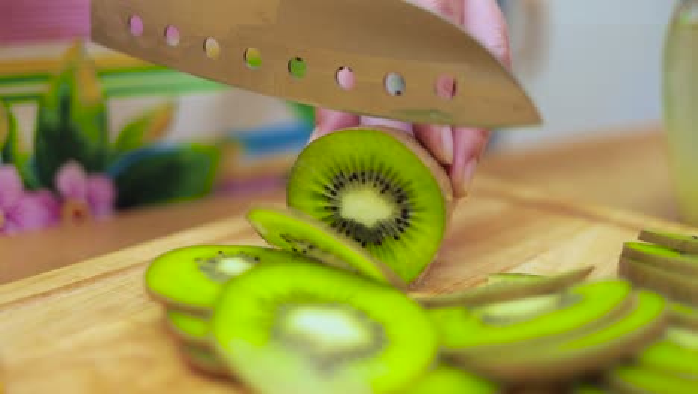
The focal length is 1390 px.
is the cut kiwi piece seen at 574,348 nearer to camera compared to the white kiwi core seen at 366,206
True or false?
true
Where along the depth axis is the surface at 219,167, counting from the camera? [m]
0.514 metres or so.
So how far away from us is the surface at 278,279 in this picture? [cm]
Somewhere near 34.7 centimetres.
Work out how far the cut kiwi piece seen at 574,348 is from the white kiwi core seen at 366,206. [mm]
Around 95 millimetres, point to point.
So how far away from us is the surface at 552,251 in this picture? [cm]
Roughly 42.5 centimetres.
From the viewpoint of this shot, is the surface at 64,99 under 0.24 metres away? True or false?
false
